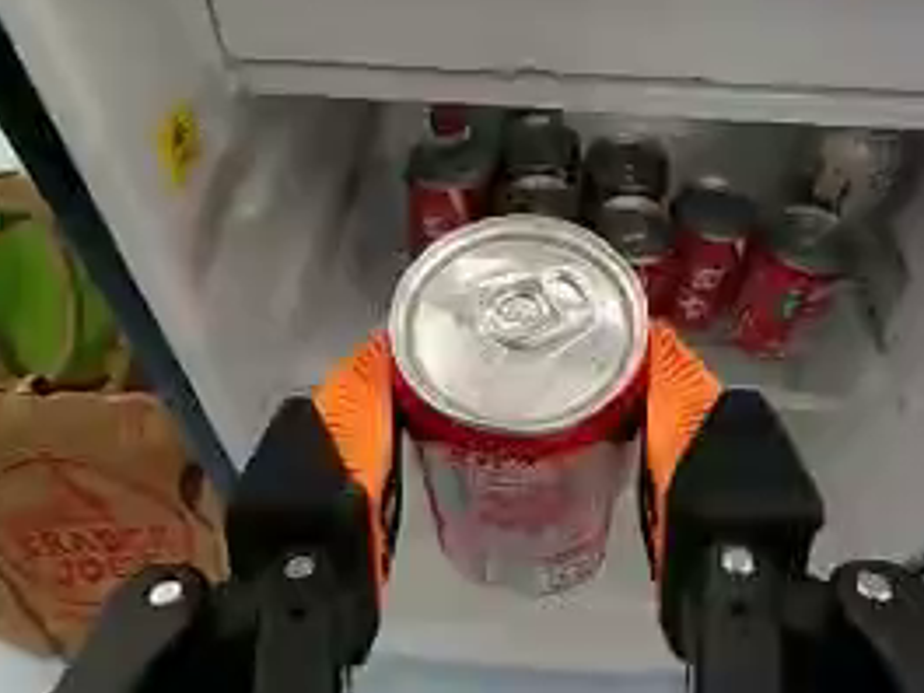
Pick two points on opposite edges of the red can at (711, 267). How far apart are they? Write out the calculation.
Real span ≈ 9.7 cm
Endpoints: (708, 325), (717, 178)
Span in pixels = √((717 − 708)² + (325 − 178)²) = 147 px
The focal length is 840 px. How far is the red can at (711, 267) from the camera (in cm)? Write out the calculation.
Distance from the camera = focal length × real span ÷ span in pixels = 840 × 9.7 ÷ 147 = 55.4 cm
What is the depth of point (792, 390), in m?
0.55
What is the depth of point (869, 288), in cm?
57.8
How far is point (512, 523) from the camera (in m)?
0.20
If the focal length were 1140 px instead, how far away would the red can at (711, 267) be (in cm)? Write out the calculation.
Distance from the camera = focal length × real span ÷ span in pixels = 1140 × 9.7 ÷ 147 = 75.2 cm
